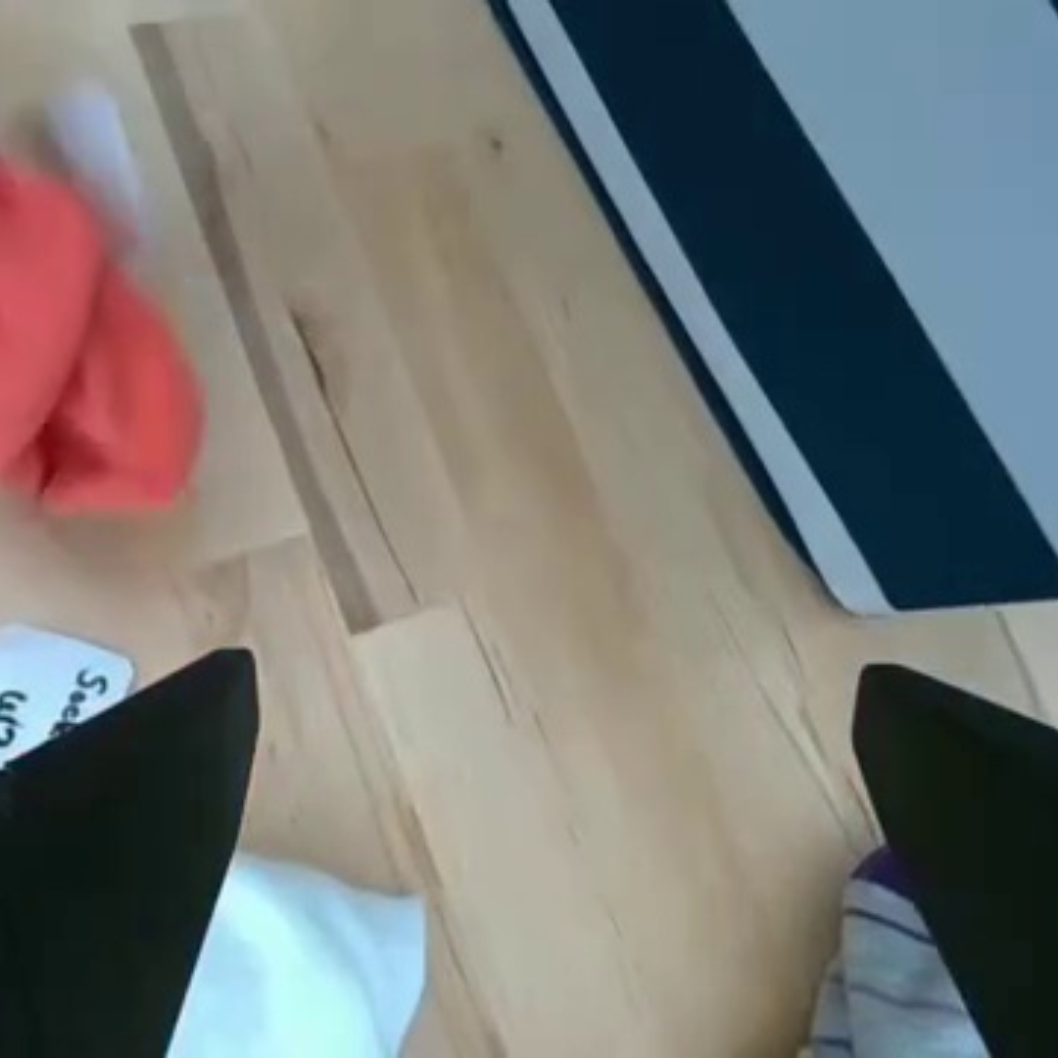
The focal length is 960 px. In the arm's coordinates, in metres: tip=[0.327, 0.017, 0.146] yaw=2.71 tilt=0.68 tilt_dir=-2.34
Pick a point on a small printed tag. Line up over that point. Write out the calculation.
Small printed tag: at (33, 715)
Spot straight below the gripper: (362, 761)
Gap right in the picture ≈ -0.081 m
Gap up in the picture ≈ 0.009 m
Picture right, in the arm's axes = (cos(yaw), sin(yaw)) = (cos(2.71), sin(2.71)) = (-0.908, 0.418)
Picture up, in the arm's axes = (-sin(yaw), cos(yaw)) = (-0.418, -0.908)
Move = gap right × picture right + gap up × picture up = -0.081 × (-0.908, 0.418) + 0.009 × (-0.418, -0.908) = (0.070, -0.042) m
New position = tip + move = (0.327, 0.017) + (0.070, -0.042) = (0.397, -0.025) m
Length of the move = √(0.070² + (-0.042)²) = 0.082 m
Lined up to begin with (within 0.02 m)? 0.082 ≥ 0.02, so no
